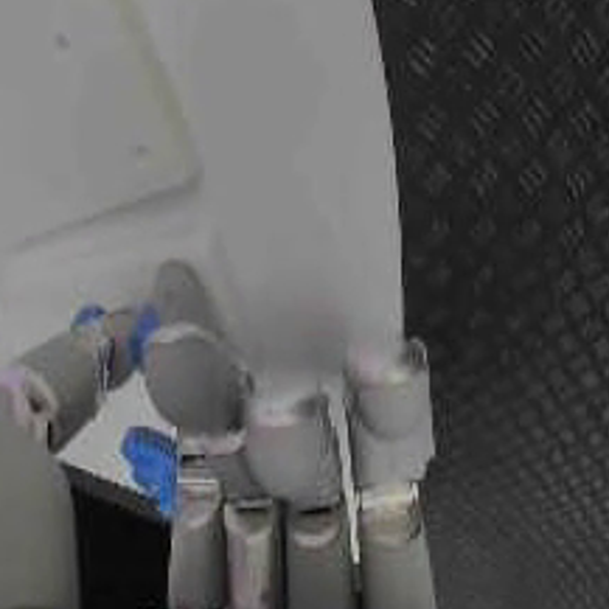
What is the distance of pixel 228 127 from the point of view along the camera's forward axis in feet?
0.31

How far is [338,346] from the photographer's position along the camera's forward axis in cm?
12.8

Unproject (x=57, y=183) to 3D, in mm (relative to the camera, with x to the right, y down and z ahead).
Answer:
(-74, -34, 101)

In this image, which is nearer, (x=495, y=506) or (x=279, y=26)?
(x=279, y=26)

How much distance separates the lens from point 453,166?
94 mm

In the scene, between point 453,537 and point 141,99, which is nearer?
point 141,99

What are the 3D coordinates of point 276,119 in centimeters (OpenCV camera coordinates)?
(-0.5, -3.6, 9.1)

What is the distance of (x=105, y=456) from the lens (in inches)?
10.96

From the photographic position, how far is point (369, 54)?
0.08 m

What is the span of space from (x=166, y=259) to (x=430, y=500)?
0.15m

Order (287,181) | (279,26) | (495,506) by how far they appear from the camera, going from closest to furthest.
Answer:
(279,26) < (287,181) < (495,506)

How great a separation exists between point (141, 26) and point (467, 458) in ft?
0.54

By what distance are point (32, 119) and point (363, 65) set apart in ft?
0.29

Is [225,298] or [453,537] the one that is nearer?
[225,298]

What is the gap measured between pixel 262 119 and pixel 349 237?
3.3 cm

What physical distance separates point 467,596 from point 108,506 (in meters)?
0.45

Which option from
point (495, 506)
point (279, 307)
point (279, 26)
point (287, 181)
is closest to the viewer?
point (279, 26)

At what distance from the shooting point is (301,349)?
0.13 meters

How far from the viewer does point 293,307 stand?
4.84 inches

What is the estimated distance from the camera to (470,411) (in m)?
0.14

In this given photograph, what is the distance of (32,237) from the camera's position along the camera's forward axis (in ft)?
0.39

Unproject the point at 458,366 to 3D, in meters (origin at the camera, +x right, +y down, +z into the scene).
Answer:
(0.053, 0.014, 0.128)

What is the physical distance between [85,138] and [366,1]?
0.08 metres
